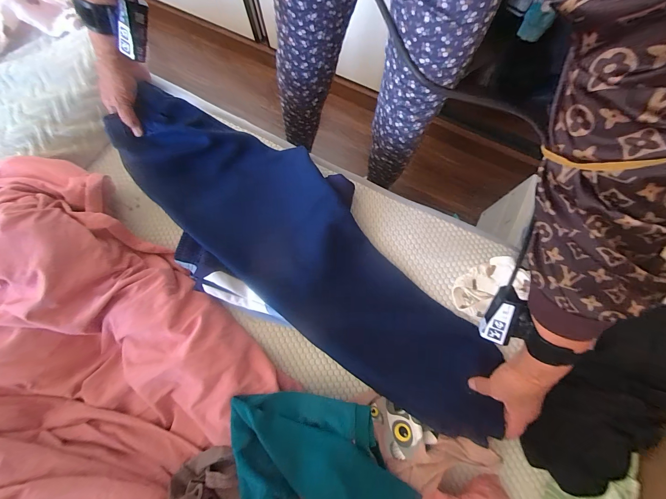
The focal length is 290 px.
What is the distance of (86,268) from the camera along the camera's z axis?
434 millimetres

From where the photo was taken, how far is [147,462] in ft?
1.406

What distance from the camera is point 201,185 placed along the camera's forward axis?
1.769 ft

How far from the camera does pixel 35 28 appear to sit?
1.812ft

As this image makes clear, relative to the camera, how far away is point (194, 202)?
52.7 cm

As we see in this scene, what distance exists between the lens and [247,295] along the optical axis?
1.620 ft

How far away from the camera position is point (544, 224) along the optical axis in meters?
0.250

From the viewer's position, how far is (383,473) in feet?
1.333

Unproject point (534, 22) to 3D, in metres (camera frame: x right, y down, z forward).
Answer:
(0.528, -0.596, 0.752)

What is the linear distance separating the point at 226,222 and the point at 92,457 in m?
0.399

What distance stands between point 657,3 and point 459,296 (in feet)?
1.531

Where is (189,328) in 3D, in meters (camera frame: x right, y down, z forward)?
(-0.229, 0.126, 0.456)

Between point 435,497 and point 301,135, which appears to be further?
point 301,135

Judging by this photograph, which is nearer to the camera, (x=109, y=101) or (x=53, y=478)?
(x=53, y=478)

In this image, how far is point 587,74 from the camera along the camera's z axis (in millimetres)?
149

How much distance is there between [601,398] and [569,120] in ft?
1.394

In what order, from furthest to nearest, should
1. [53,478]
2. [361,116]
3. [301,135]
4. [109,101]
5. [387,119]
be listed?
[361,116] > [301,135] > [387,119] > [109,101] > [53,478]

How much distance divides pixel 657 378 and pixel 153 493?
719mm

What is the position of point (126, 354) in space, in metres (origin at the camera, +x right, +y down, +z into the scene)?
(-0.333, 0.169, 0.462)

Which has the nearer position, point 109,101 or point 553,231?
point 553,231

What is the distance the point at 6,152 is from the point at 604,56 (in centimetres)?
82.2

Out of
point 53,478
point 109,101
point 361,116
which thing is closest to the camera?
point 53,478

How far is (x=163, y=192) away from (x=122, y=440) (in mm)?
402
